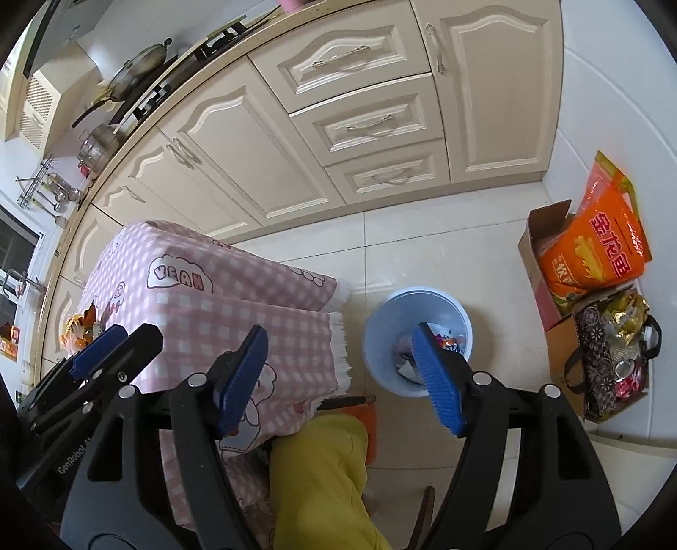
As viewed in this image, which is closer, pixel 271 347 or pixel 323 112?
pixel 271 347

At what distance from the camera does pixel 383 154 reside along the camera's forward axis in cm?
77.2

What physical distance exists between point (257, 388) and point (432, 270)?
0.742 meters

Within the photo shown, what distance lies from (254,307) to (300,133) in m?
0.597

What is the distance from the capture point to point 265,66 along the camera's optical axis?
50.2cm

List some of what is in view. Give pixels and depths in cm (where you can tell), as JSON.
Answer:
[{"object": "cardboard box", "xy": [546, 271]}, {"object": "bin", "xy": [384, 338], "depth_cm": 66.6}]

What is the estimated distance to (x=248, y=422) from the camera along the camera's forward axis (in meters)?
0.214

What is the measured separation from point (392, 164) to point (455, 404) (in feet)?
2.739

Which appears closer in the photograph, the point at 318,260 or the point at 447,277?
the point at 447,277

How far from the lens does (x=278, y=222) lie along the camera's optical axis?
113.2 centimetres

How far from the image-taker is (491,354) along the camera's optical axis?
659 millimetres

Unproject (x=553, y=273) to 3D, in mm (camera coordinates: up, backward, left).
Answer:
(-37, -550, -593)

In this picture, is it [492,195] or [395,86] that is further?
[492,195]

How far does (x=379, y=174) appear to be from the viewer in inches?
33.66

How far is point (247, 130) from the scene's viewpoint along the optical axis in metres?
0.684

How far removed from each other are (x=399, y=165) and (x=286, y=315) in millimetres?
669

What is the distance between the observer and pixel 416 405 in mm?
682

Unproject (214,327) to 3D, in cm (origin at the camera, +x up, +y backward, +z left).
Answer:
(-6.9, -24.1, 12.9)
